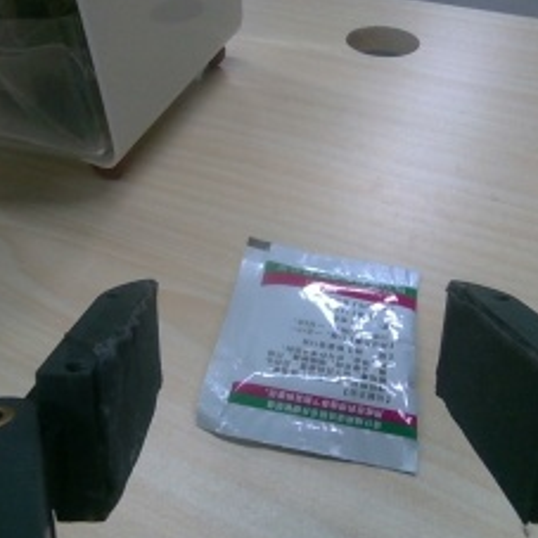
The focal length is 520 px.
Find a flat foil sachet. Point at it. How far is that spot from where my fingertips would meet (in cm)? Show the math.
Where the fingertips would meet: at (293, 319), depth ~ 11.2 cm
Flat foil sachet: at (318, 351), depth ~ 17.3 cm
Ahead = object depth - fingertip depth = 17.3 - 11.2 = 6.1 cm
Right of the fingertips ~ 1.4 cm
Down from the fingertips ~ 1.6 cm
Straight-line distance = sqrt(ahead**2 + right**2 + down**2) = sqrt(6.1**2 + 1.4**2 + 1.6**2) = 6.5 cm
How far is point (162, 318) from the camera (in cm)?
19.4
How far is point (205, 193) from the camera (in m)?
0.242
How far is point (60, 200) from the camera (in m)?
0.240
